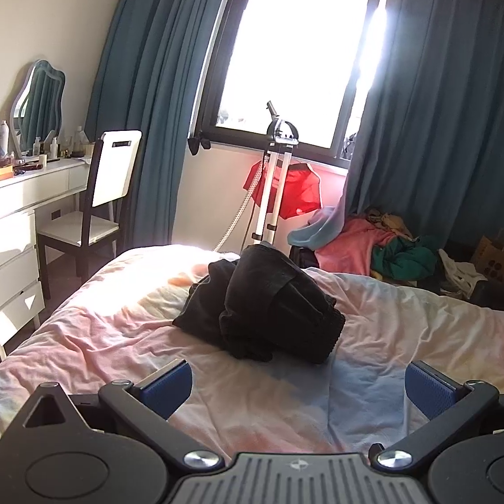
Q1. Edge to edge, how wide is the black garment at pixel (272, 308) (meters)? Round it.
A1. 0.30

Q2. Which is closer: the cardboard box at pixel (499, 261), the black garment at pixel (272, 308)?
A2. black garment

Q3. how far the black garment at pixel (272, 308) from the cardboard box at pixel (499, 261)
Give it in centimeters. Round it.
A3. 172

